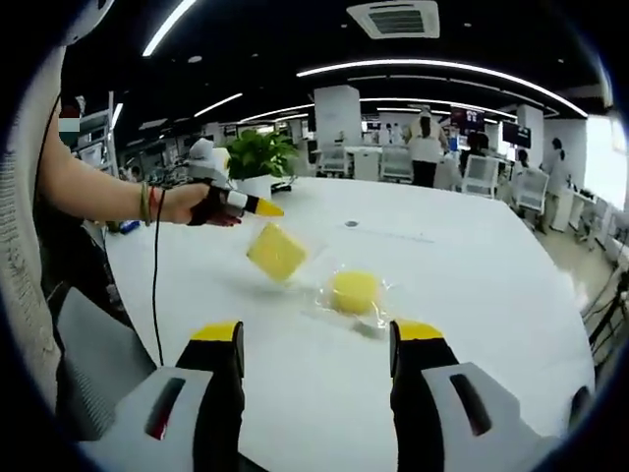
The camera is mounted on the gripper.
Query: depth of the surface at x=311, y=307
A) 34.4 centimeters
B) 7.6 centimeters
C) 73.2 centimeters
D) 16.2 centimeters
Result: A) 34.4 centimeters
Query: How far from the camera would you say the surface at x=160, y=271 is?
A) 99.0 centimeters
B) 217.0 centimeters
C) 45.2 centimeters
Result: C) 45.2 centimeters
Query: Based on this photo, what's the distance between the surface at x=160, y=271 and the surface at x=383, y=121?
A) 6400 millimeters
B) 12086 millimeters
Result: A) 6400 millimeters
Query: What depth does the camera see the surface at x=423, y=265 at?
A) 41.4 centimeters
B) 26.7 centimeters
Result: A) 41.4 centimeters
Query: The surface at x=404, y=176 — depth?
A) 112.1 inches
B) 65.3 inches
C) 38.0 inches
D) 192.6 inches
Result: A) 112.1 inches
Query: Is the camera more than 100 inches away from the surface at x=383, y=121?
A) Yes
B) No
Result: A) Yes
